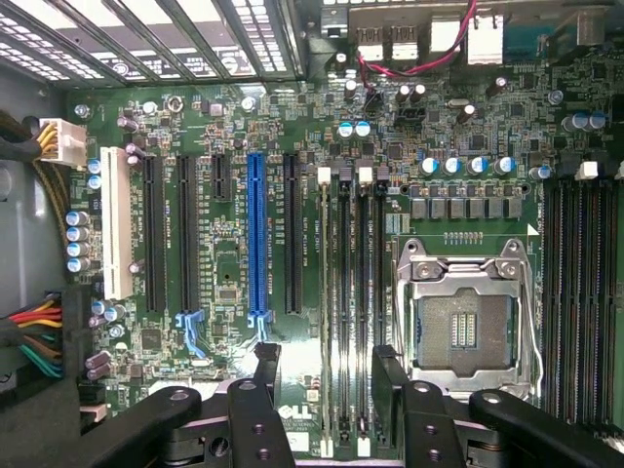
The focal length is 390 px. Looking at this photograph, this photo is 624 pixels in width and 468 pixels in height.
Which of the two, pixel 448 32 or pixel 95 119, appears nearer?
pixel 448 32

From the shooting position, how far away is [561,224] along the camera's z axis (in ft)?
0.693

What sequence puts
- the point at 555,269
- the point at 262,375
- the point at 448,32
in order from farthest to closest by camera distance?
1. the point at 555,269
2. the point at 448,32
3. the point at 262,375

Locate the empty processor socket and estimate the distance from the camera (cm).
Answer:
(469,313), 21.5 cm

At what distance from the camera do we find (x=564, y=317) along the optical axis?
212 mm

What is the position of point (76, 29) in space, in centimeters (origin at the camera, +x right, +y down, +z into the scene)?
(-10.0, -8.9, 16.1)

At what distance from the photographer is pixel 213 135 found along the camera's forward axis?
224mm

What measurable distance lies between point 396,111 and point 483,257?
95mm

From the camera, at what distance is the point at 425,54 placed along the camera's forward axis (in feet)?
0.641

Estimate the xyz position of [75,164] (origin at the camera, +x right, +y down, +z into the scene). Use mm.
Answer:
(-136, -43, 220)

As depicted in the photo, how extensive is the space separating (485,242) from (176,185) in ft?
0.592

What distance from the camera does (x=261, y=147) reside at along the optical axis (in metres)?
0.222

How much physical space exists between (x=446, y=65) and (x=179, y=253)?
7.15 inches

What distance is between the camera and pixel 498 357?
0.215 m

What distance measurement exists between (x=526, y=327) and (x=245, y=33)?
20.9 centimetres

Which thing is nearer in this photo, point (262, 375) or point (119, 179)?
point (262, 375)

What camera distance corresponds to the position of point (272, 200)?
22.3 cm

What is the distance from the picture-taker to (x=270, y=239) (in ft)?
0.733
